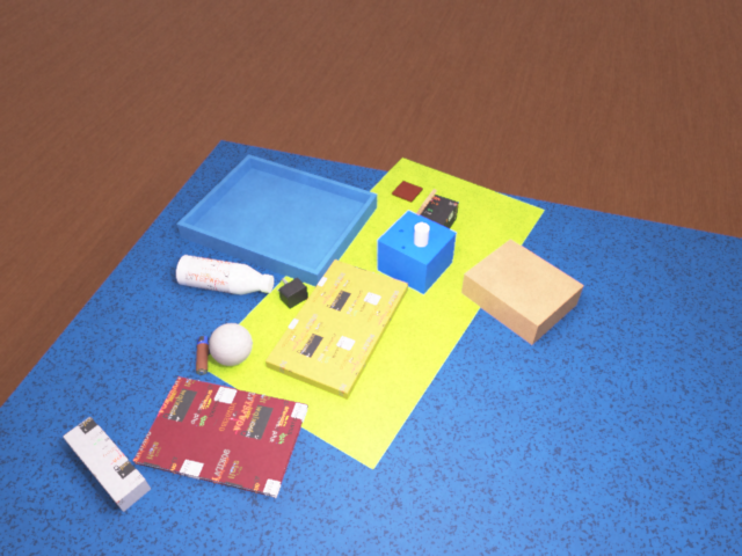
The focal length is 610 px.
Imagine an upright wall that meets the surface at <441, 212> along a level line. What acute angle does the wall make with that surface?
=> 89°
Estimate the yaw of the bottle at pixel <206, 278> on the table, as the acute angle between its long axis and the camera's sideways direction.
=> 13°
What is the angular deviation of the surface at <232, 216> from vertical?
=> 90°
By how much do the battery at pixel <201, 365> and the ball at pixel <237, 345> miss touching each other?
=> 1.3 cm
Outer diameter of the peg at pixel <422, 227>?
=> 2.4 cm
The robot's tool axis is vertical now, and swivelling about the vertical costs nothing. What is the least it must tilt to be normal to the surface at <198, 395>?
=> 0°
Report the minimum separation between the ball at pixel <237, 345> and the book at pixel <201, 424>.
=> 3.2 cm
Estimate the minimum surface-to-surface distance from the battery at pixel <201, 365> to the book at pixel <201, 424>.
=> 1.3 cm
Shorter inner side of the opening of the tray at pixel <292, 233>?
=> 22.4 cm
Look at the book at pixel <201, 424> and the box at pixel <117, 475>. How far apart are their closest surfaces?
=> 0.5 cm
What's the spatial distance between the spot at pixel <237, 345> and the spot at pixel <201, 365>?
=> 7.3 cm
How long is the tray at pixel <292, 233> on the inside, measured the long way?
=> 28.6 cm
